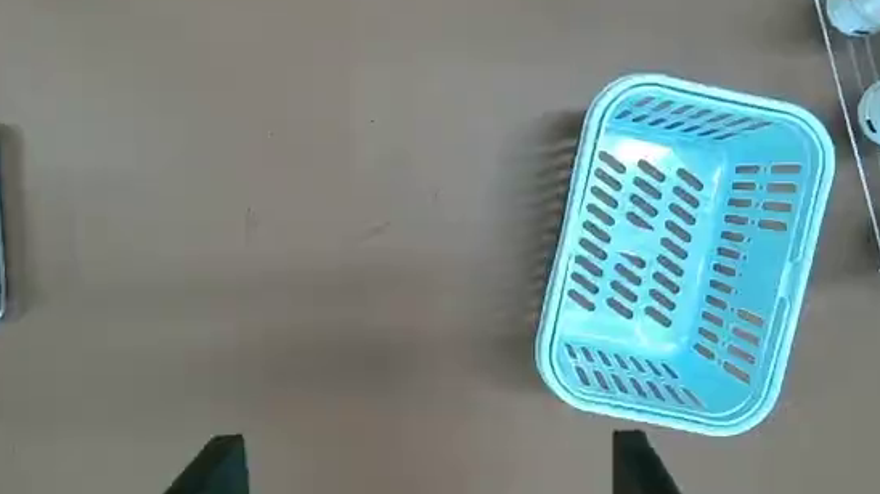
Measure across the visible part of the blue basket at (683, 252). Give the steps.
Physical size ≈ 24.2 cm
Edges: (546, 226), (806, 284)
Apparent size = √((806 - 546)² + (284 - 226)²) = 266 px
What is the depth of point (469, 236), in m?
0.635
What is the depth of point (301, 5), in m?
0.618
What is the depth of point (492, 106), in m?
0.627
